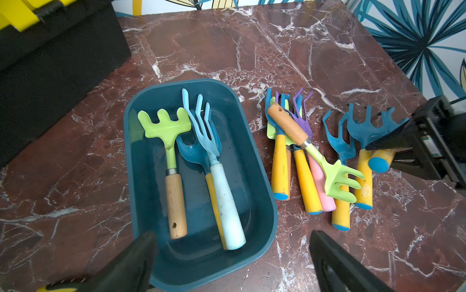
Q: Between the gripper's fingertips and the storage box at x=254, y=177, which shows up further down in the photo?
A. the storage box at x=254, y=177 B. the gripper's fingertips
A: B.
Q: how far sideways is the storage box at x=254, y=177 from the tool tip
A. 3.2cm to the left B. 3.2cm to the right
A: B.
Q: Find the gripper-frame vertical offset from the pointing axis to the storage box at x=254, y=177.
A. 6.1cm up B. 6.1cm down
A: B.
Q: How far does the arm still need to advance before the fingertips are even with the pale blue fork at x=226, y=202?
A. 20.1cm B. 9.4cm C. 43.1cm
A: B.
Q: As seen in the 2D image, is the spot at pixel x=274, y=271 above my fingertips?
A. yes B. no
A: B.
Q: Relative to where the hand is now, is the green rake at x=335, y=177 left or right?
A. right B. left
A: A.
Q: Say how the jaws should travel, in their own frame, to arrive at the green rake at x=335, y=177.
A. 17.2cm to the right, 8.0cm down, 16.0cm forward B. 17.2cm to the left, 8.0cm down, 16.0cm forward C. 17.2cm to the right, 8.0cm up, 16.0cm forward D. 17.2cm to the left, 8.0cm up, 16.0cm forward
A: A.
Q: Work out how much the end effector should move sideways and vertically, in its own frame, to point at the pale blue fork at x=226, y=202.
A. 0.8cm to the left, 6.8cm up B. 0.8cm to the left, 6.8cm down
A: B.
